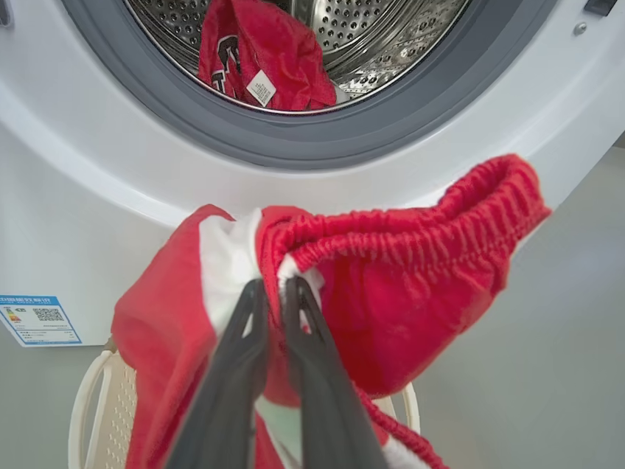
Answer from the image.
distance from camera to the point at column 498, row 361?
557 mm

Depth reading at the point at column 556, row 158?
334 mm

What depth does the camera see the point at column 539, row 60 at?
276 mm

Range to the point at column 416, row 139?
311 mm

